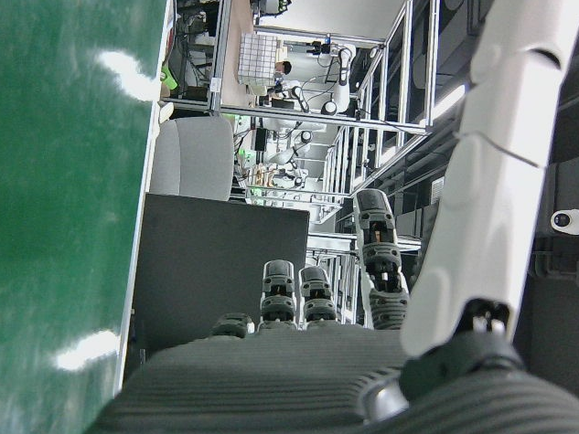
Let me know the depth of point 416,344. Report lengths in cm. 13.4 cm
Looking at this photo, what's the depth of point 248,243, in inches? 22.7 in
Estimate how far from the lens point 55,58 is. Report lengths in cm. 16.1 cm
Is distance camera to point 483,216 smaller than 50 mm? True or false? false
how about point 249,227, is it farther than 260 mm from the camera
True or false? true
